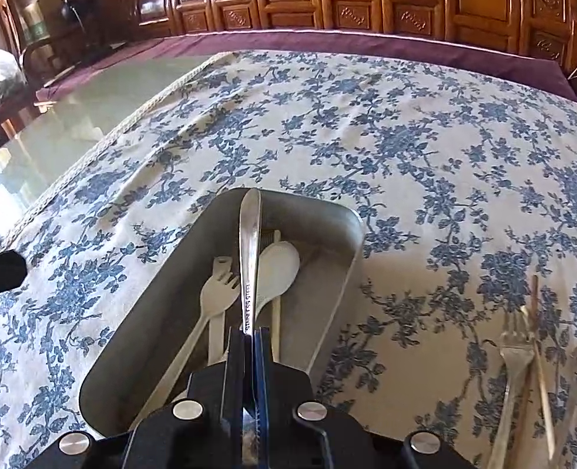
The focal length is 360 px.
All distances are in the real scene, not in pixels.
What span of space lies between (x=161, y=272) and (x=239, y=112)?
1.097 feet

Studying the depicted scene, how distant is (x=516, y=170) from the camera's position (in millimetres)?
354

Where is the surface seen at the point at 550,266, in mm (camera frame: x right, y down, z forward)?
(236, 25, 262)

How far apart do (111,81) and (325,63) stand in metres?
0.507

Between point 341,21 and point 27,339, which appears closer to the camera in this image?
point 27,339

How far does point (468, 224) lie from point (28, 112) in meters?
1.874

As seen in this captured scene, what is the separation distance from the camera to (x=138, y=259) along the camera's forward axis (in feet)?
1.042

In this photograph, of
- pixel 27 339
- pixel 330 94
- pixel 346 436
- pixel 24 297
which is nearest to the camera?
pixel 346 436

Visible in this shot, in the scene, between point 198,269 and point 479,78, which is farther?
point 479,78

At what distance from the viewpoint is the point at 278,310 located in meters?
0.259

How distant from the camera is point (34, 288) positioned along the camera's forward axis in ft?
1.009

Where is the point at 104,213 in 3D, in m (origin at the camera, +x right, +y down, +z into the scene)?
(-0.205, -0.025, 0.370)

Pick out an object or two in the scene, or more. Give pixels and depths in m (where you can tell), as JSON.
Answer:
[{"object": "chopstick", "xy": [542, 383], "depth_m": 0.194}, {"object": "metal fork", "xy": [514, 360], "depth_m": 0.213}, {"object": "white spoon", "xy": [277, 271], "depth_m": 0.272}, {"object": "white plastic fork", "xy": [218, 292], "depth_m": 0.248}, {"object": "metal spoon", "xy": [249, 248], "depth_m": 0.149}, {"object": "metal tray", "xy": [348, 265]}]

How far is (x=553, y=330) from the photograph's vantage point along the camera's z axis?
0.222m

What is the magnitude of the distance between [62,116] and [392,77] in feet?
2.186

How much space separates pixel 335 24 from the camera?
45.78 inches

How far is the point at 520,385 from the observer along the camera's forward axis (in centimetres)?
19.9

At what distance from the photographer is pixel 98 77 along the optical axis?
0.795 metres
